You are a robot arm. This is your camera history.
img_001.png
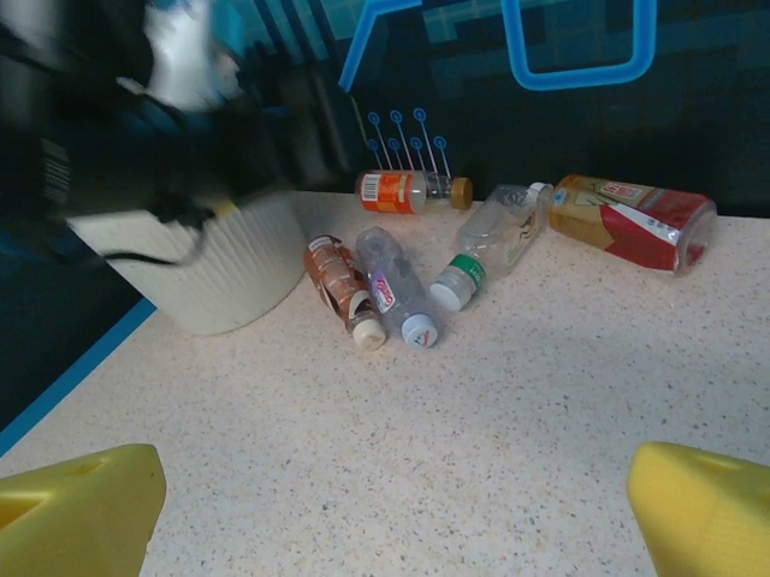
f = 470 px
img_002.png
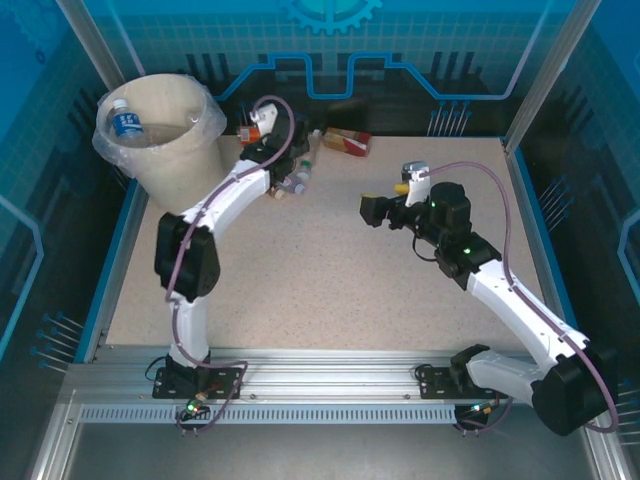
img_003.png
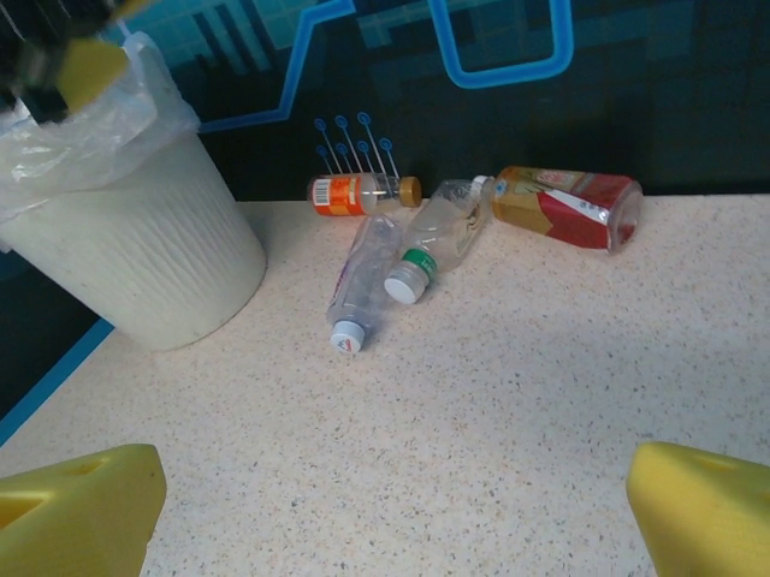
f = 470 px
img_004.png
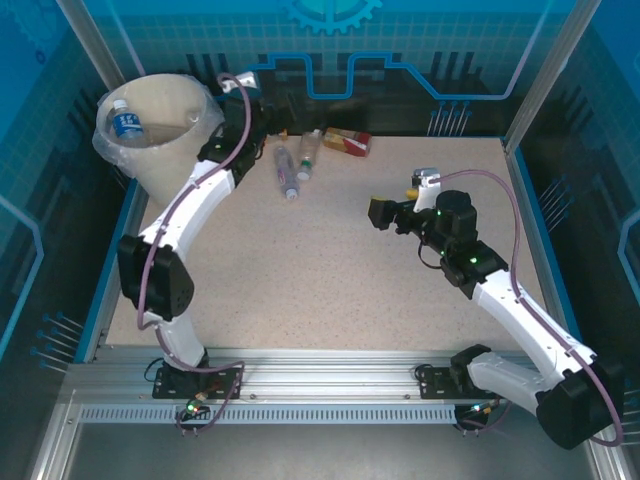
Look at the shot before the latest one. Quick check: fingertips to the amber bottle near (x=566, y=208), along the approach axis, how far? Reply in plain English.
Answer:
Only counting the approach direction, the amber bottle near (x=566, y=208) is forward of the fingertip plane by 375 mm.
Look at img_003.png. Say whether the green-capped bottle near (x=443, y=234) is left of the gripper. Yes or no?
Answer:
No.
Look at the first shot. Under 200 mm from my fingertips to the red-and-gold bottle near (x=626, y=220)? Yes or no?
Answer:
No.
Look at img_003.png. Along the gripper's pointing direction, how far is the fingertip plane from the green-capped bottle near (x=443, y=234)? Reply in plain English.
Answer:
Projected onto the approach axis, the distance from the fingertips to the green-capped bottle near (x=443, y=234) comes to 420 mm.
